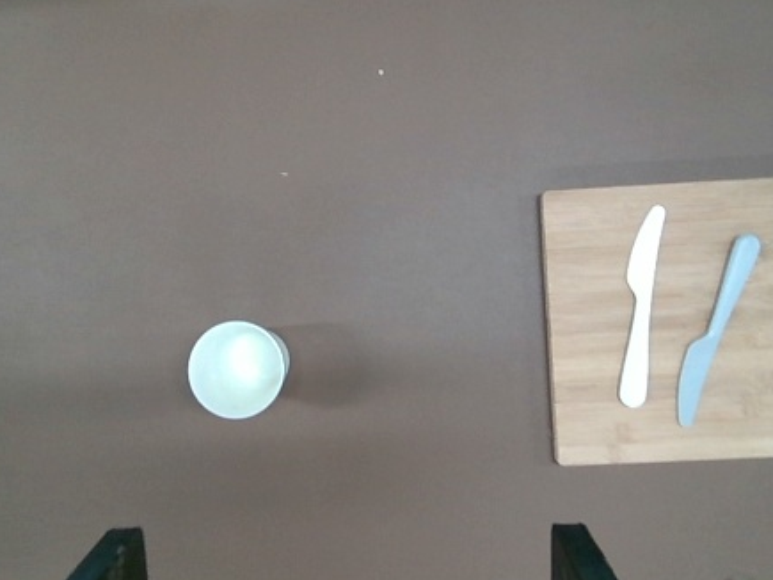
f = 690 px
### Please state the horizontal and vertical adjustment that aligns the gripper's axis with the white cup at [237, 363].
11.0 cm left; 4.7 cm down

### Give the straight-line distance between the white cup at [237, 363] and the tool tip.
40.0 cm

